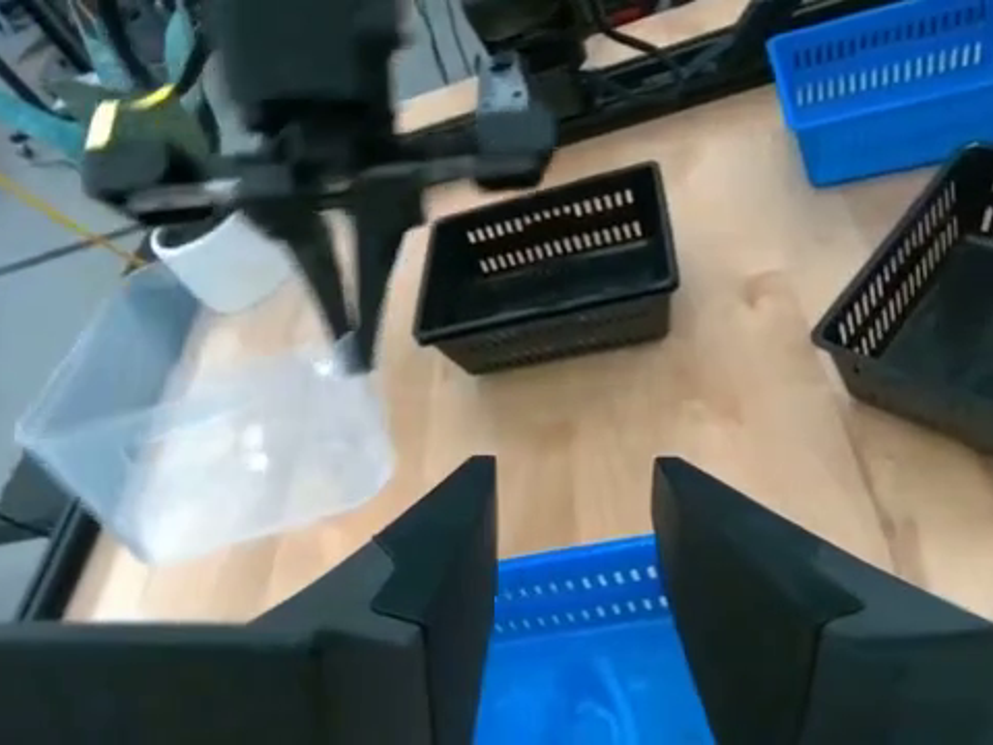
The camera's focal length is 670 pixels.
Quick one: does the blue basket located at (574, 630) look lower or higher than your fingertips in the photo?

lower

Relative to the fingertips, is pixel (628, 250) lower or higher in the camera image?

higher

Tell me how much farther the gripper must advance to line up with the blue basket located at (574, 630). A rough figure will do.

16 centimeters

